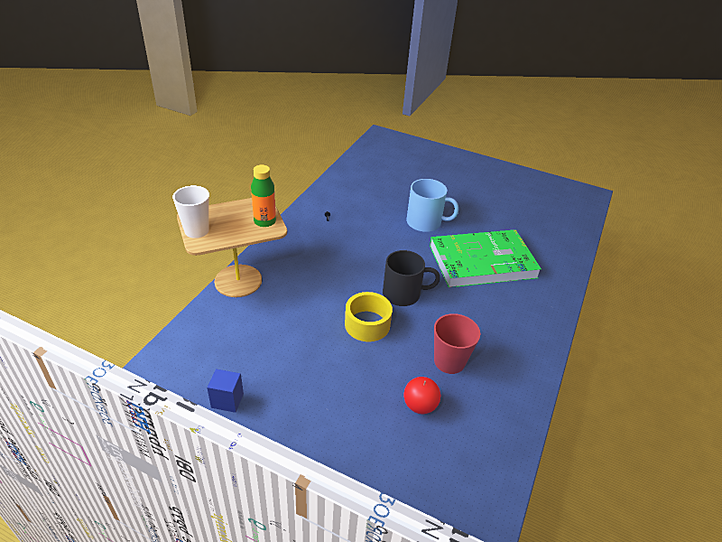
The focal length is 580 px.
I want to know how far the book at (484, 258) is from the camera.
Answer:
around 132 cm
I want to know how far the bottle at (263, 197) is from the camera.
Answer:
around 110 cm
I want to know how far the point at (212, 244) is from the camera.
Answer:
around 110 cm
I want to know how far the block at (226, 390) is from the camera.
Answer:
around 97 cm
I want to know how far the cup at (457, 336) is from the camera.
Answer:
around 112 cm
